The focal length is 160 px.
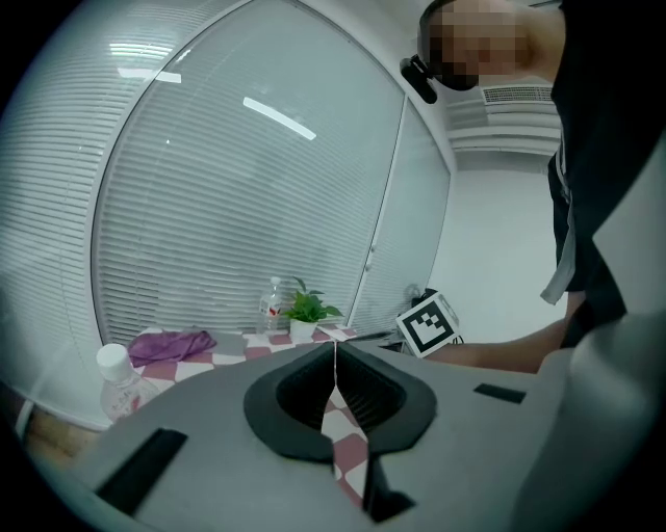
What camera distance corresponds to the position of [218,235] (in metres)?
0.42

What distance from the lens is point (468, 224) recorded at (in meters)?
1.42

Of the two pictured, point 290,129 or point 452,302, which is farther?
point 452,302

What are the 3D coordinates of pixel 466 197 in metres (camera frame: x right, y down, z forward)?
(1.567, -0.799, 1.457)

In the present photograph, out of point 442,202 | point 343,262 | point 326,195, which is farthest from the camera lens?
point 442,202

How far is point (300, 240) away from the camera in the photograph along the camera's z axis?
59.9cm

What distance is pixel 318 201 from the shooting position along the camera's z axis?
60.7cm

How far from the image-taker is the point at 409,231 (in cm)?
110.1

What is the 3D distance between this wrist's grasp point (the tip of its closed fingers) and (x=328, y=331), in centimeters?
63.0

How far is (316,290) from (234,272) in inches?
13.85

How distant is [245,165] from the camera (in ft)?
1.36

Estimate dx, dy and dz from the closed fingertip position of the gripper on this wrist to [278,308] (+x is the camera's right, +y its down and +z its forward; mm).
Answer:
(-196, 91, 388)

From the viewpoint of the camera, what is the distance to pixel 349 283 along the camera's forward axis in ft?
2.67

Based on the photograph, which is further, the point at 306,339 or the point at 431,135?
the point at 431,135

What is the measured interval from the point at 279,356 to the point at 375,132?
1021 mm

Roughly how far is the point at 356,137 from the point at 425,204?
879mm

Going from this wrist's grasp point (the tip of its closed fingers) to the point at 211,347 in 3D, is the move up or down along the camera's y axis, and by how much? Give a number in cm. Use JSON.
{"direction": "down", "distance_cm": 19.1}

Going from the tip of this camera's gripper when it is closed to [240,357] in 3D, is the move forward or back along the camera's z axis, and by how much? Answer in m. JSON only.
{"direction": "forward", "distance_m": 0.267}

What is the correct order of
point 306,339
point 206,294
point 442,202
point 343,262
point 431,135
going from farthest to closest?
point 442,202, point 431,135, point 343,262, point 306,339, point 206,294

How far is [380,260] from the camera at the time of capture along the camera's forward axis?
0.94m

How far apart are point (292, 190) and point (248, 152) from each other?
20.3 centimetres

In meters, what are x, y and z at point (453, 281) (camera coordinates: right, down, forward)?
(1.270, 0.174, 1.448)

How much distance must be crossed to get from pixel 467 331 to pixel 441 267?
747 mm

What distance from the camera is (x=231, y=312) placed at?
49.2 centimetres

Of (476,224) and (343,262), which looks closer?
(343,262)

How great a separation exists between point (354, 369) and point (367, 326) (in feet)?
3.45

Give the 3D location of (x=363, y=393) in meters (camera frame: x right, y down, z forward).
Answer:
(0.017, 0.074, 0.074)
